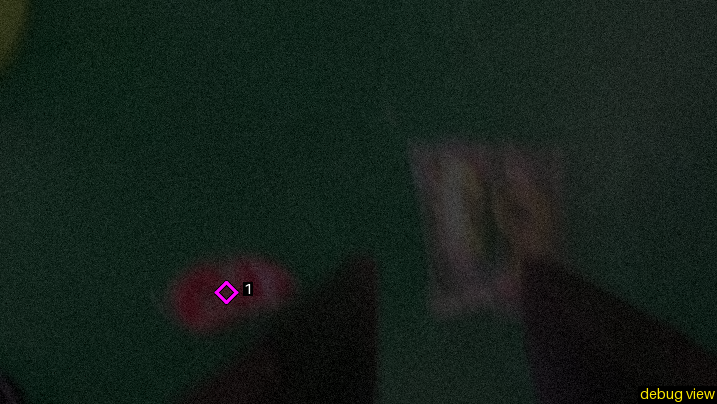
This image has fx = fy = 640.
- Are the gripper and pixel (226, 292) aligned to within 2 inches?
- no
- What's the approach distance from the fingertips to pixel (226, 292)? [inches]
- 6.0 inches forward.
